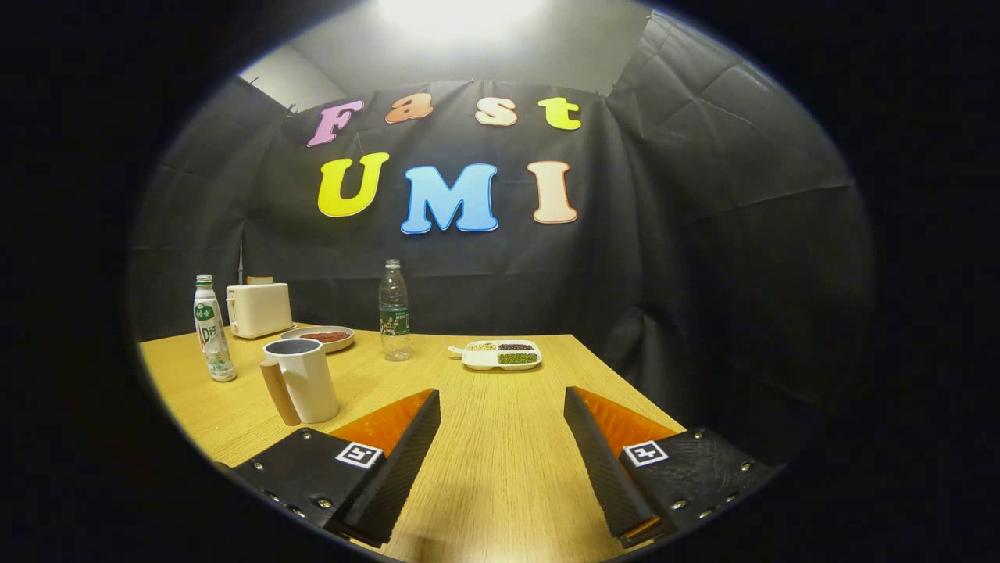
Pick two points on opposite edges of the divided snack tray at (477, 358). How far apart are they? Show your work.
True size ≈ 16.1 cm
Opposite edges: (461, 355), (541, 355)
Apparent size = 541 - 461 = 80 px
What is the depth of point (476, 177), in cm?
85.2
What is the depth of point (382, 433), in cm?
8.7
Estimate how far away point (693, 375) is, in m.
0.583
